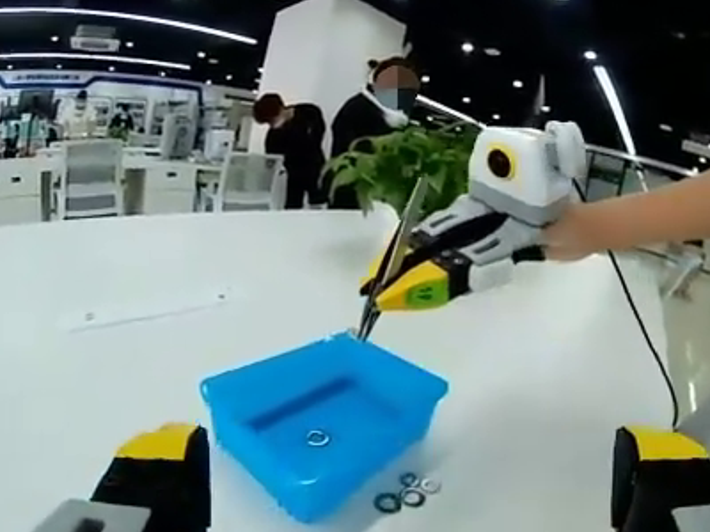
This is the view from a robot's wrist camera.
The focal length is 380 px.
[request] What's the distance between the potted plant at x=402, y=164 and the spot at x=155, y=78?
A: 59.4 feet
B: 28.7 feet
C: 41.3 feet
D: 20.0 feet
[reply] D: 20.0 feet
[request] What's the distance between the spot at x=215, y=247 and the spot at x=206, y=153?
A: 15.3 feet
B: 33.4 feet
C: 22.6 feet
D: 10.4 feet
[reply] D: 10.4 feet
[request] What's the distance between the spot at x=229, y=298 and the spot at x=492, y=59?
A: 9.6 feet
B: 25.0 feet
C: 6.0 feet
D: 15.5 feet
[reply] D: 15.5 feet
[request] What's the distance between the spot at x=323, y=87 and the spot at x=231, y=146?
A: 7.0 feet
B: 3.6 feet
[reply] B: 3.6 feet
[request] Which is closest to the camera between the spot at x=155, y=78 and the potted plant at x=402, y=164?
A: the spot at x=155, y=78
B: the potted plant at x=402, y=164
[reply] B: the potted plant at x=402, y=164
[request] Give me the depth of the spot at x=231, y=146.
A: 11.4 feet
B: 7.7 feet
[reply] A: 11.4 feet
